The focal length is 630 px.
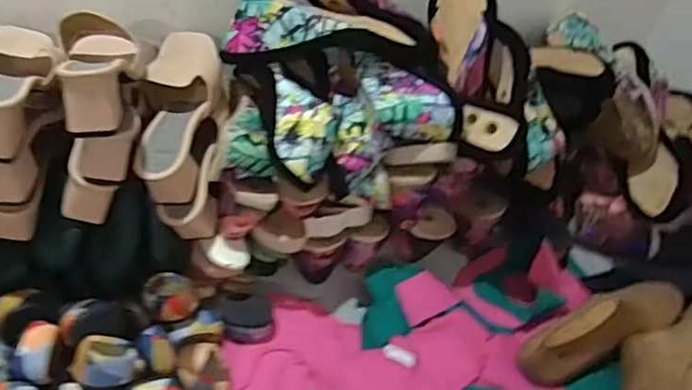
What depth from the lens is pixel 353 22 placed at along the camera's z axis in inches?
28.64

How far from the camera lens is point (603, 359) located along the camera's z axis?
0.774 metres

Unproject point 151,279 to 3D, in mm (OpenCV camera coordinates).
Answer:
(-227, 98, 704)

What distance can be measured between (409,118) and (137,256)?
1.109ft

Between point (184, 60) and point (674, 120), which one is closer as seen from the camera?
point (184, 60)

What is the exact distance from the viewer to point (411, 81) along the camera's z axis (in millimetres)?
727

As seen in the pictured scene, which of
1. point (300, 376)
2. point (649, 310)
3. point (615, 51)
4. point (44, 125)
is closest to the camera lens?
point (44, 125)

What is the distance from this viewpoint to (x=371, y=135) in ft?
2.358

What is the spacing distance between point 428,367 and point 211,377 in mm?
250

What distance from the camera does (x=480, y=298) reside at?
84.0 cm

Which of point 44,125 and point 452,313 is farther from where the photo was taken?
point 452,313

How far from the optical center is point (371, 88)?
2.371 feet

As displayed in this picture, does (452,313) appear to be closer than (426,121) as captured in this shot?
No

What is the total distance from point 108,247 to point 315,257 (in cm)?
25.2

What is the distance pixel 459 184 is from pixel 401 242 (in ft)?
0.373

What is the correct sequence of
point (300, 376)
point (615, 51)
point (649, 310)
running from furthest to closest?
point (615, 51), point (649, 310), point (300, 376)

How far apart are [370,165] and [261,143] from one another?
12.9 centimetres

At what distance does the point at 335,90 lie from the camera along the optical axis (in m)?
0.770

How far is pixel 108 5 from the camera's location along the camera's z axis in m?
0.720

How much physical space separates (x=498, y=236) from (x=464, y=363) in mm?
202

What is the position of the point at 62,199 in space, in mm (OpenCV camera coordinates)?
(-311, 6, 646)

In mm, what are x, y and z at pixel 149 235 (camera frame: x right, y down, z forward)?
(-224, 46, 684)

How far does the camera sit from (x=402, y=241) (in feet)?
2.848
